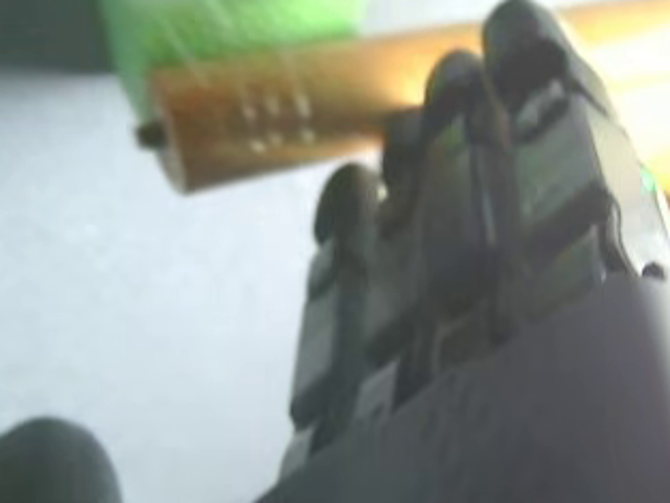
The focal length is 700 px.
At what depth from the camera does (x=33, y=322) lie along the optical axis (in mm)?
309

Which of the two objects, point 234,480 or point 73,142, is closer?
point 73,142

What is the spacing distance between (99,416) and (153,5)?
0.26m

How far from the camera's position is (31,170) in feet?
0.86

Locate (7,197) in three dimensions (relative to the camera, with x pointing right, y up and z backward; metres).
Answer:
(-0.118, 0.019, -0.265)

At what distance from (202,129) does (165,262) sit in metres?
0.16

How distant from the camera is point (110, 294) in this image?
0.32 m

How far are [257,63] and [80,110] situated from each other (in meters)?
0.10

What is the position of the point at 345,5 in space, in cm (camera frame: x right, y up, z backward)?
(0.3, 6.5, -19.1)

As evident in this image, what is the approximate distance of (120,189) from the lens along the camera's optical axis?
284 millimetres

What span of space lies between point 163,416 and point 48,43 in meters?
0.23

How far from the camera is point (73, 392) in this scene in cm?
34.9

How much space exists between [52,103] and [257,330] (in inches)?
6.78

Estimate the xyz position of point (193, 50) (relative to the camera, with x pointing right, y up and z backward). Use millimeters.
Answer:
(-34, 49, -179)

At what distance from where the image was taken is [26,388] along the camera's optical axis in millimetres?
331

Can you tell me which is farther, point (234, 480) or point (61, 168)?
point (234, 480)

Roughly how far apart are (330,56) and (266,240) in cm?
16.8

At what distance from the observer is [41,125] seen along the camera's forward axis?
0.25m

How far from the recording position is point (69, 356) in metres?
0.33

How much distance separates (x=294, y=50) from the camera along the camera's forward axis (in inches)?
7.24
